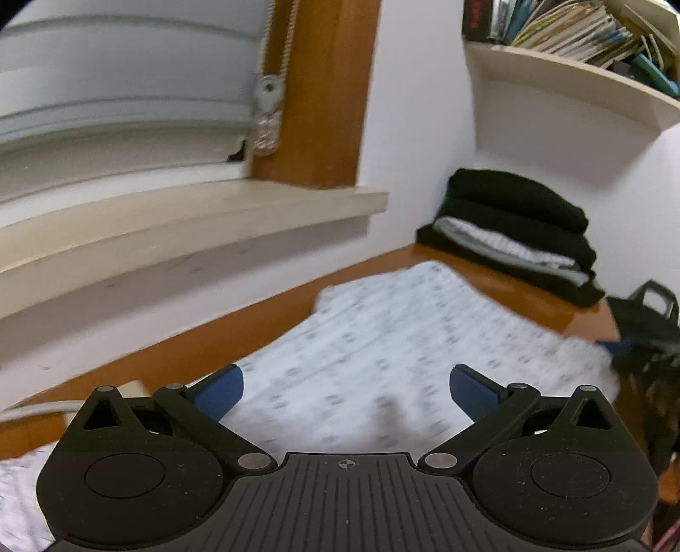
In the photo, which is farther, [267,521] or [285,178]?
[285,178]

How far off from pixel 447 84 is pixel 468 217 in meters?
0.260

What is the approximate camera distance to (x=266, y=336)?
26.6 centimetres

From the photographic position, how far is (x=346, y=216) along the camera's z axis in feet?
1.075

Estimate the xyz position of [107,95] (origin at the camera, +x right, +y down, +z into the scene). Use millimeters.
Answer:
(-196, -158, 165)

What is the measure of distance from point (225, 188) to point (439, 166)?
0.425 meters

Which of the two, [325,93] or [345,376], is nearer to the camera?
[345,376]

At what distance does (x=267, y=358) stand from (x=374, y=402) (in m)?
0.079

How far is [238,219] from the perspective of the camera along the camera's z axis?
219 mm

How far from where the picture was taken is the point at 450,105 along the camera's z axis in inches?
20.37

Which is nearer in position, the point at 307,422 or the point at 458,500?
the point at 458,500

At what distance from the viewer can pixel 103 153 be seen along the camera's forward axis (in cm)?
20.1

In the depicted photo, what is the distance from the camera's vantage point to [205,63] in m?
0.223

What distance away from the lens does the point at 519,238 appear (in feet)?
1.697

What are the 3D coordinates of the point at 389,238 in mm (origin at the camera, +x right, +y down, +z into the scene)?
(64, -80, 497)

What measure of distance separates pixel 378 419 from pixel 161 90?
0.315 meters

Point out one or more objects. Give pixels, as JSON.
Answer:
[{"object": "wooden table", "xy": [509, 302]}, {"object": "window sill", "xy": [191, 212]}]

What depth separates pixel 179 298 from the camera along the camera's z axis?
24.0 centimetres
